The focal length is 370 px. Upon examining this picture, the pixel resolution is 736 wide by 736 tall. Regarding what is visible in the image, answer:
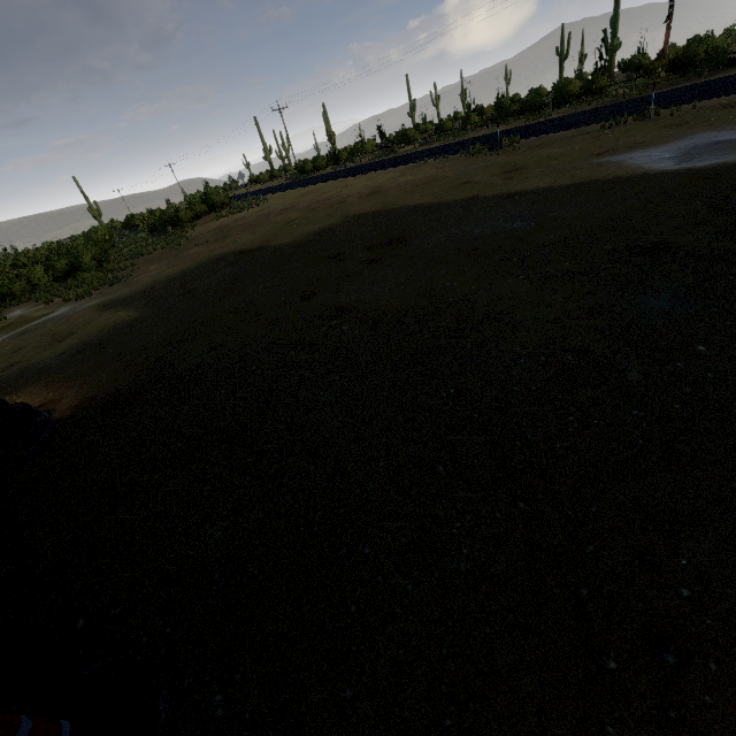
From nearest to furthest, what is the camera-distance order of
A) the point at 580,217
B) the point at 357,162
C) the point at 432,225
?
the point at 580,217, the point at 432,225, the point at 357,162

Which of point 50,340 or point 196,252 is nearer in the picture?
point 50,340

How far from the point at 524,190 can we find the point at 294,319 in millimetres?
8036

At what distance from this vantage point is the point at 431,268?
718 centimetres

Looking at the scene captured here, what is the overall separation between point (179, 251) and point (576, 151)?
1958 centimetres

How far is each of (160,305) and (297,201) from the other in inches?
649

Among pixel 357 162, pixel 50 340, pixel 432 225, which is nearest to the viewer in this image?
pixel 432 225

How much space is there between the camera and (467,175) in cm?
1511

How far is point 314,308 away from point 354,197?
13.9 m

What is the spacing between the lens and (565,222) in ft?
24.0

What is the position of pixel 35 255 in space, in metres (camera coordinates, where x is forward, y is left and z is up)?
(45.81, 41.45, 13.96)

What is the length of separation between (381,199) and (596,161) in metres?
8.11

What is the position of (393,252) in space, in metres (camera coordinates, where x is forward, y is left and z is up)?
(9.02, -0.63, 2.83)

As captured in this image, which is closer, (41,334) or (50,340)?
(50,340)

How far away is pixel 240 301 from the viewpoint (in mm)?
8914

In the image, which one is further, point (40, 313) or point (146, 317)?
point (40, 313)

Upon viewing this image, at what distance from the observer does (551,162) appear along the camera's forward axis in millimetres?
12672

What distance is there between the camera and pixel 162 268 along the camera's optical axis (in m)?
17.3

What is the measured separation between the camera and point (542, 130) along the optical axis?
19.6 meters

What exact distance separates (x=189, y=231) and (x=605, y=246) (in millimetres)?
29449

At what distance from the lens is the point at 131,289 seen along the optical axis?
1474cm

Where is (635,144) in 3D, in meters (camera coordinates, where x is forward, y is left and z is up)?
(11.56, -8.40, 7.03)

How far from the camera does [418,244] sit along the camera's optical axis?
8.96m
